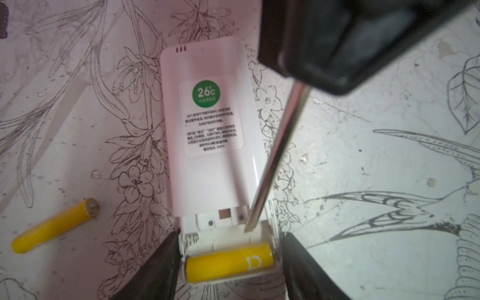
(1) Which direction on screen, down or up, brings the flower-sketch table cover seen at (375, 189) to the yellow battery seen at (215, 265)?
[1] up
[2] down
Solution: [2] down
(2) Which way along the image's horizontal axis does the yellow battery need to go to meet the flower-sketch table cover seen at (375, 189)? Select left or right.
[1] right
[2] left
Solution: [1] right
